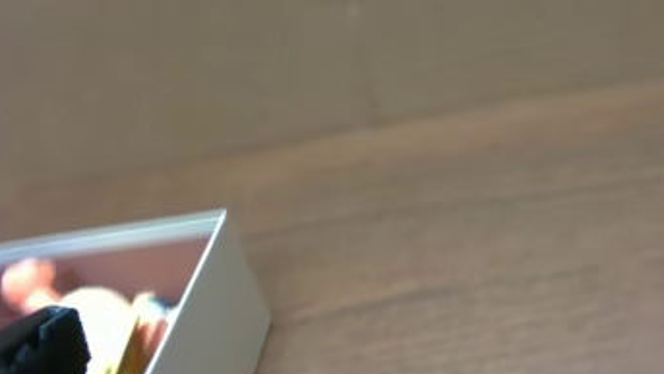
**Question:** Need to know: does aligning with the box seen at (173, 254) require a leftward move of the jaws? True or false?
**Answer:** true

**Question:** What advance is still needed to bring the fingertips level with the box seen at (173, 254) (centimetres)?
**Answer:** In the pointing direction, the distance still to close between the jaws and the box seen at (173, 254) is 26.7 centimetres.

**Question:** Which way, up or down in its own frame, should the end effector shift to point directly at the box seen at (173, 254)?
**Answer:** To aim directly at the box seen at (173, 254), the end effector must shift, in its own frame, down.

